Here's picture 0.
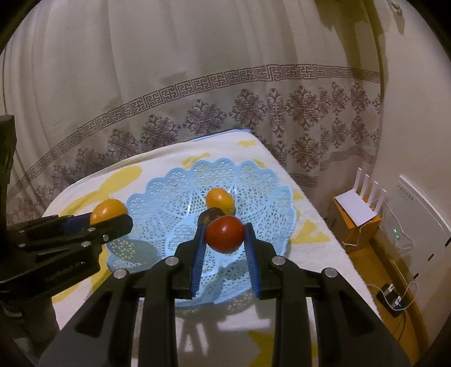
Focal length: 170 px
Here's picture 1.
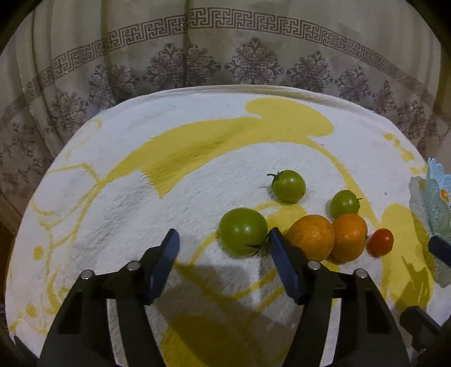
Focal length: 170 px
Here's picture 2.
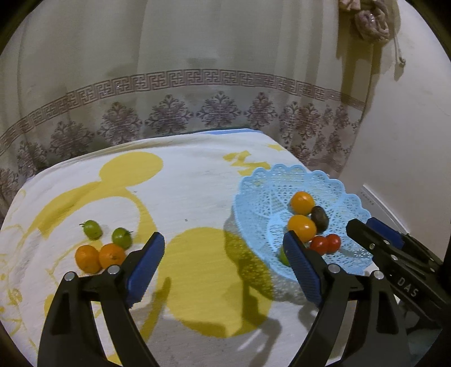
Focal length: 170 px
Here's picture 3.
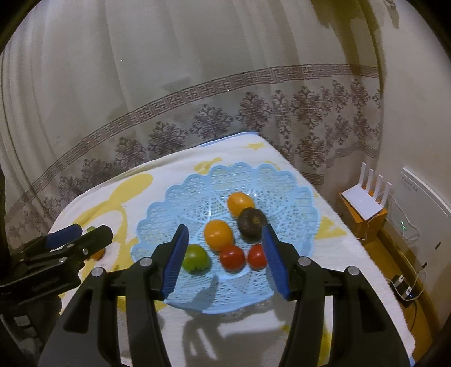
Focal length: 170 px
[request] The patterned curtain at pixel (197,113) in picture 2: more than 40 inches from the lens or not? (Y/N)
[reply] N
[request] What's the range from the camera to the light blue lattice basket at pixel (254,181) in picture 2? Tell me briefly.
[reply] About 10.2 inches from the camera.
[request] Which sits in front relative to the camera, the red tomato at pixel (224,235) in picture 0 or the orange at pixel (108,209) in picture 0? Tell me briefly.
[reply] The red tomato is closer to the camera.
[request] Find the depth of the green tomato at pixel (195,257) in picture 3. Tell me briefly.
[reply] Around 7.1 inches.
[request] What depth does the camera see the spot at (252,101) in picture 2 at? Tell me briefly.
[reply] About 20.7 inches from the camera.
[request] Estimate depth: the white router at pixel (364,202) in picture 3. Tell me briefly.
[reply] The white router at pixel (364,202) in picture 3 sits about 26.6 inches away.
